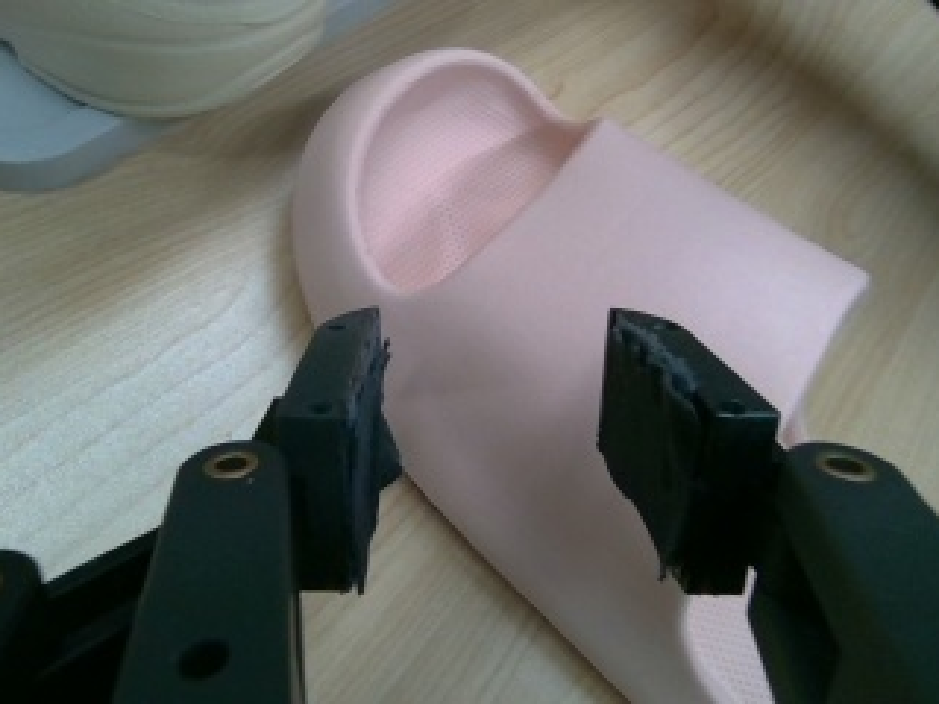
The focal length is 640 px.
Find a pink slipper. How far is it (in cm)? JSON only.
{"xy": [497, 262], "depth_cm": 14.5}
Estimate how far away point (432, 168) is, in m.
0.182
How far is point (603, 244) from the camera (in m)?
0.146
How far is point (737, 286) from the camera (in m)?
0.138
